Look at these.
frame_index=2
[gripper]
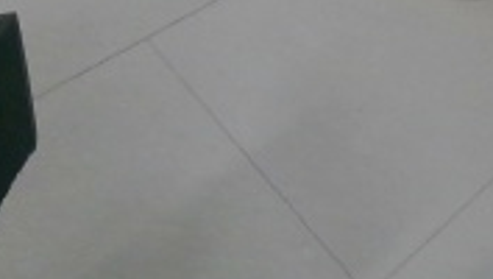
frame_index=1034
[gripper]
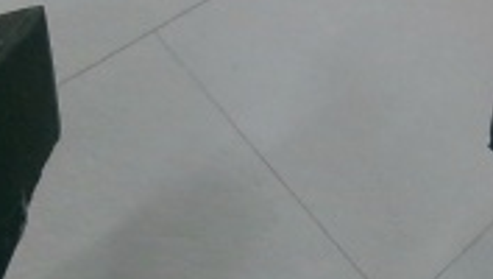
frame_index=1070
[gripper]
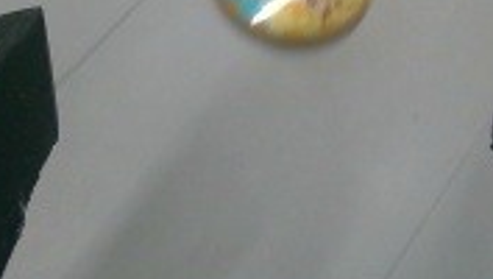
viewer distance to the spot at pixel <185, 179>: 0.15 meters
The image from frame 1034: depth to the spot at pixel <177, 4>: 0.17 meters
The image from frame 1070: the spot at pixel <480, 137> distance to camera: 0.16 meters
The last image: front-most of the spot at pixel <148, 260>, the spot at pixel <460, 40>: The spot at pixel <148, 260>
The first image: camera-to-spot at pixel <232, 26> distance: 0.18 meters
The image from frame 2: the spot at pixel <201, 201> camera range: 0.15 meters
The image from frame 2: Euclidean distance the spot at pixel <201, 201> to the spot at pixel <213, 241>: 0.01 meters
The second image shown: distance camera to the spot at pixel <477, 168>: 0.15 meters
